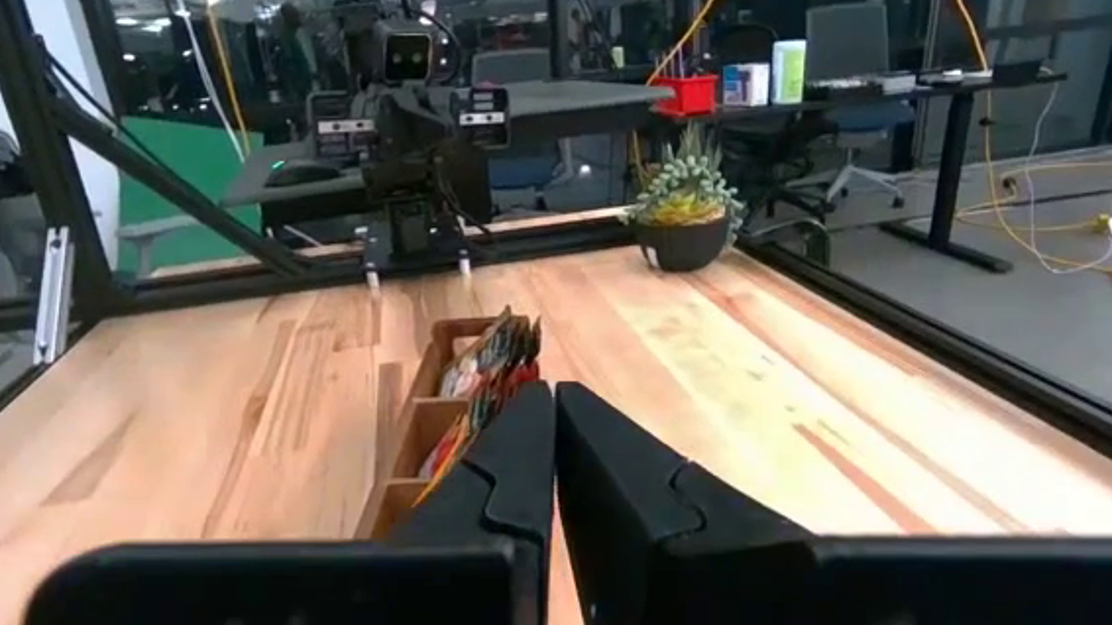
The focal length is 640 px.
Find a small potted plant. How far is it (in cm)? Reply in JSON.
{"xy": [682, 215], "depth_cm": 64.9}
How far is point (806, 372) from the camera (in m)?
0.46
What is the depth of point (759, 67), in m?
2.40
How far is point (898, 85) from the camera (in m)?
2.46
